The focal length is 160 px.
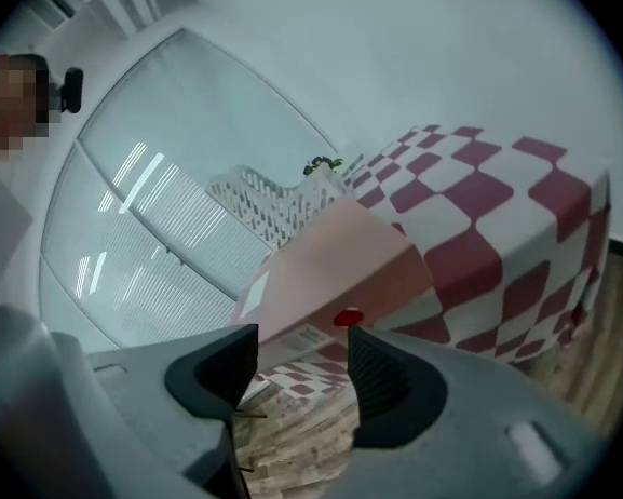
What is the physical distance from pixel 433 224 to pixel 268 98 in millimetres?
1050

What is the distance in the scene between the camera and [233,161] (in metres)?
0.753

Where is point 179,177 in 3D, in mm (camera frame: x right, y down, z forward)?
(-707, -390, 686)

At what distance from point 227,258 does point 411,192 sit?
905 mm

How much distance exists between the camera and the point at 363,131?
2.723ft

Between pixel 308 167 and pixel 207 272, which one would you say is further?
pixel 207 272

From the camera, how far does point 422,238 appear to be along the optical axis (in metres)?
0.174

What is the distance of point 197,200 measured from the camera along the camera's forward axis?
744 mm

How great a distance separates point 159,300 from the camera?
2.517 ft

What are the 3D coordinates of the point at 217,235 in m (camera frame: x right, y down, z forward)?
(-0.517, -0.074, 0.818)

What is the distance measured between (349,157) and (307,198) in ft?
2.327

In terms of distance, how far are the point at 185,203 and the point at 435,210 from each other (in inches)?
40.37

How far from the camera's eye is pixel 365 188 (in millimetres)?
412

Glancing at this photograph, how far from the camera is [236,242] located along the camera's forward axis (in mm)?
856

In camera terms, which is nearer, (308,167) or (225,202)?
(225,202)

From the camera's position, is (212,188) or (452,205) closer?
(452,205)

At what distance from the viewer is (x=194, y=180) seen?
717mm

